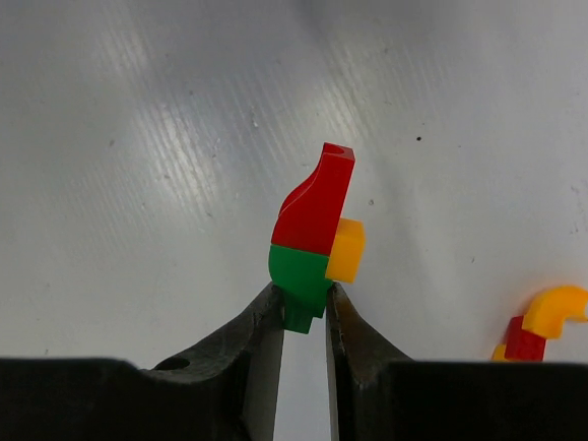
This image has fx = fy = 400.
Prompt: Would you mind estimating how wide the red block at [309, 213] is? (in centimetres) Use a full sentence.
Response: Side to side, the width of the red block at [309, 213] is about 1.6 centimetres.

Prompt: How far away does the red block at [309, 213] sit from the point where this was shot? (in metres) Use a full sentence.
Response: From the lens, the red block at [309, 213] is about 0.123 metres away.

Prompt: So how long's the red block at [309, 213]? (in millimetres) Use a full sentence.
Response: The length of the red block at [309, 213] is about 34 millimetres.

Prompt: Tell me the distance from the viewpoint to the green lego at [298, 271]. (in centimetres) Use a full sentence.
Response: From the viewpoint of this photo, the green lego at [298, 271] is 12.7 centimetres away.

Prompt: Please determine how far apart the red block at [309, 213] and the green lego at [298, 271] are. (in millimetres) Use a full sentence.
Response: Going straight from the red block at [309, 213] to the green lego at [298, 271] covers 19 millimetres.

